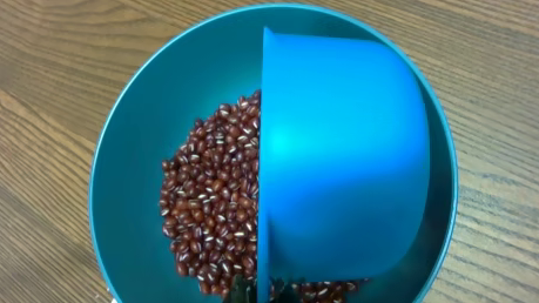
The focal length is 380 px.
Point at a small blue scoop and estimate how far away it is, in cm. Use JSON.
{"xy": [343, 142], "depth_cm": 9.5}
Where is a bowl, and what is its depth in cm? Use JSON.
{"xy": [202, 71], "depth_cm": 21.3}
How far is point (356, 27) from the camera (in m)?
0.17
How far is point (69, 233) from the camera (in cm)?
30.2
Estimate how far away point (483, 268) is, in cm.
22.8
